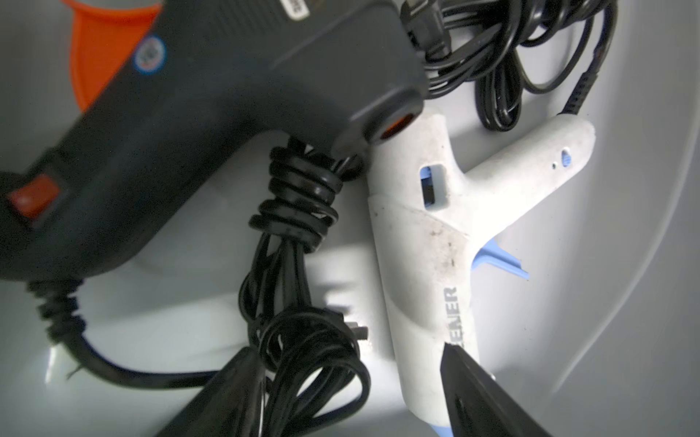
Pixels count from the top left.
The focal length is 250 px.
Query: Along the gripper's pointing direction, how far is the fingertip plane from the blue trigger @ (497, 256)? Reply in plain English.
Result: Roughly 5.3 centimetres.
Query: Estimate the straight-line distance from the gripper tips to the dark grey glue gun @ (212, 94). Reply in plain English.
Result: Around 9.4 centimetres, I'd say.
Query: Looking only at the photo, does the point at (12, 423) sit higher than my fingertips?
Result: No.
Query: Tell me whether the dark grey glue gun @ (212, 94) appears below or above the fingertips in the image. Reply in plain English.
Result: In the image, the dark grey glue gun @ (212, 94) is above the fingertips.
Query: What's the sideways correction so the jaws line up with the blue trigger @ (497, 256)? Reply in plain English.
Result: 8.5 centimetres to the right, roughly.
